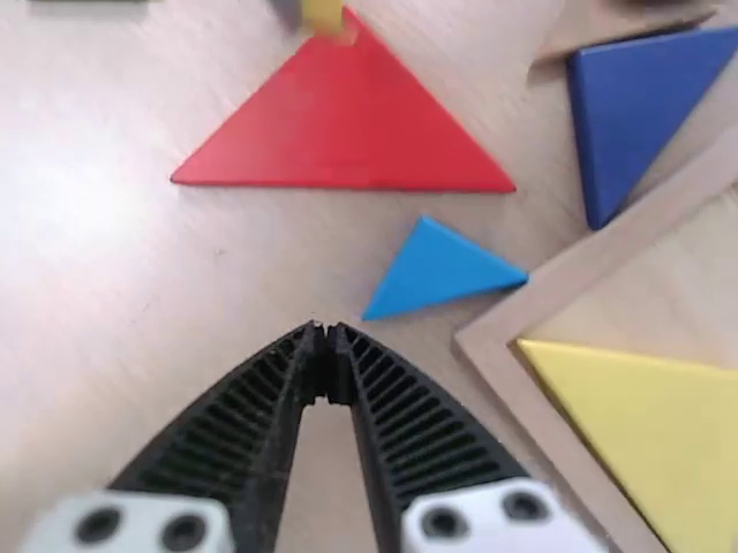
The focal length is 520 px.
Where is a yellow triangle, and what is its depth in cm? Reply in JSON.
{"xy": [646, 427], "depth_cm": 14.3}
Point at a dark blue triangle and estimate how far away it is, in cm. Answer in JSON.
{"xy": [646, 104], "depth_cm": 14.2}
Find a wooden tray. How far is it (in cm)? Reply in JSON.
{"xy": [518, 331], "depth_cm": 14.9}
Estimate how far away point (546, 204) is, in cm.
15.1
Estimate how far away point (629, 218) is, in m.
0.14
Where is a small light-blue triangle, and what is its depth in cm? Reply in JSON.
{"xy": [444, 271], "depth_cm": 14.8}
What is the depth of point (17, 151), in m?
0.16
